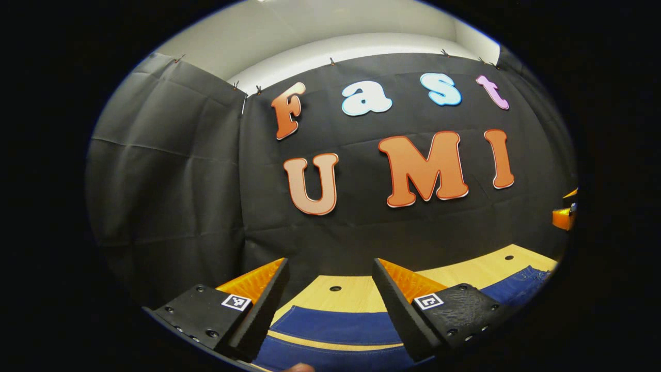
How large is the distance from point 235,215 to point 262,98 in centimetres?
99.0

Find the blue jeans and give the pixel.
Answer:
(335, 326)

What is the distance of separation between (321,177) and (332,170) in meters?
0.073

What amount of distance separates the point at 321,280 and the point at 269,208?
2.020 ft

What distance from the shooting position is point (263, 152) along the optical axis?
39.61 inches

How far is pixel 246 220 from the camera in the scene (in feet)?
3.314

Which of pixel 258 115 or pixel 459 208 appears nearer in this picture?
pixel 459 208

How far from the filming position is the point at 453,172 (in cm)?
65.4

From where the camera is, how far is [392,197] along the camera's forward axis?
755 mm

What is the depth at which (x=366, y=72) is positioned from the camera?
2.684 feet

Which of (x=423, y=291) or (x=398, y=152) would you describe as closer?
(x=423, y=291)

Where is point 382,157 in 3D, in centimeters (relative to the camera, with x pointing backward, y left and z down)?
(-77.4, -26.4, -17.5)

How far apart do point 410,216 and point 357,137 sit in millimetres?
531

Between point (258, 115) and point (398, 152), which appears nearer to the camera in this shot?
point (398, 152)

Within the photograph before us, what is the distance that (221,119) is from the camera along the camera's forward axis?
92.4 centimetres

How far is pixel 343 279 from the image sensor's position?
89.7 centimetres

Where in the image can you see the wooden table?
(480, 272)

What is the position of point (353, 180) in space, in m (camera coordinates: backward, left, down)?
(-0.824, -0.126, -0.048)

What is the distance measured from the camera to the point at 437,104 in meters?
0.664
